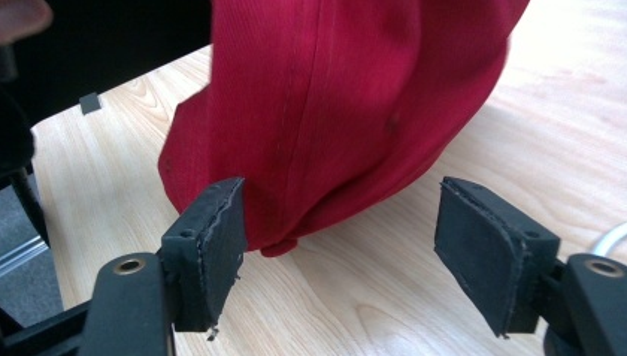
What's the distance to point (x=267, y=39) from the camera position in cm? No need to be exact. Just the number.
11
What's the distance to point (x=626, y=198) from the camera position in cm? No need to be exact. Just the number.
19
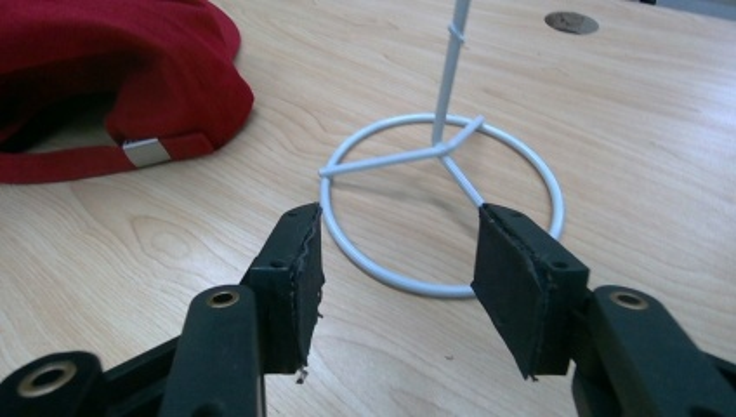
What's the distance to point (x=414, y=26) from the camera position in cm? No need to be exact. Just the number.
36
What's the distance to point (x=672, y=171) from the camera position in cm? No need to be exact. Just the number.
23
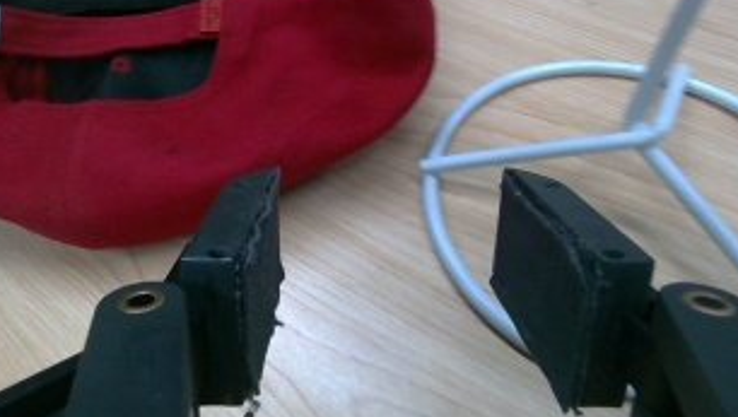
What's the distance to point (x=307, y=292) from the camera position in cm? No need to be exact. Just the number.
17
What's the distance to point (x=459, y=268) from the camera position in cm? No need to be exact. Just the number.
17
